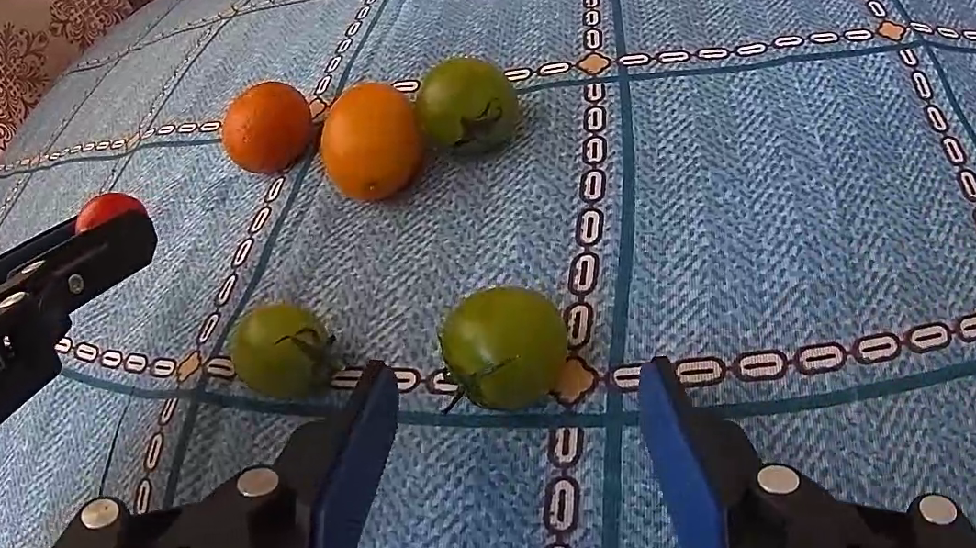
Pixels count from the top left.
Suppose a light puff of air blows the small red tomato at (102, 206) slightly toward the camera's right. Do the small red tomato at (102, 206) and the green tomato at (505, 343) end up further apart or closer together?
closer together

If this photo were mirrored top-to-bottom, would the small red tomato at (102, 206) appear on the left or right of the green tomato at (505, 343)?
left

